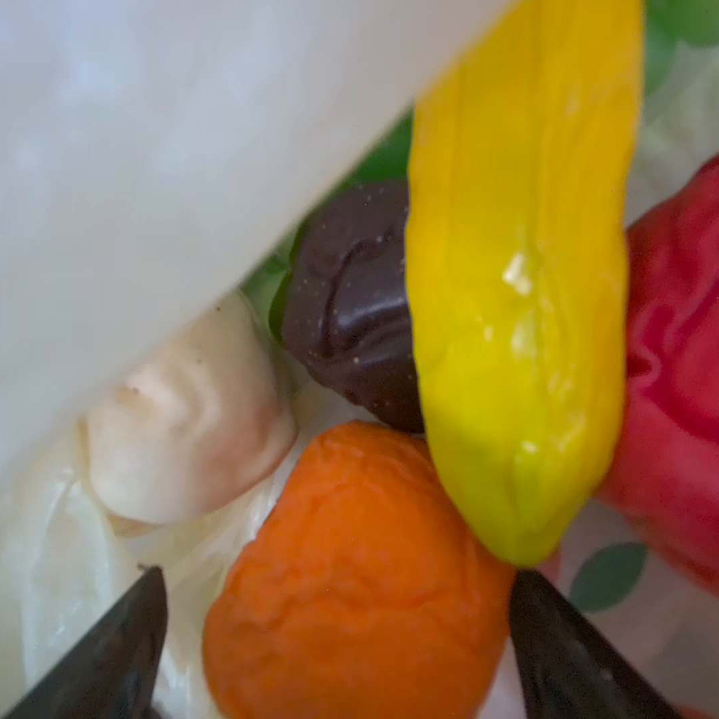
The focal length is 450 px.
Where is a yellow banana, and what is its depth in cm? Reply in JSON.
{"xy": [517, 331], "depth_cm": 5.9}
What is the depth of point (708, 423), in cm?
6.0
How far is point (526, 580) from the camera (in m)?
0.09
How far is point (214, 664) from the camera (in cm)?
8.2
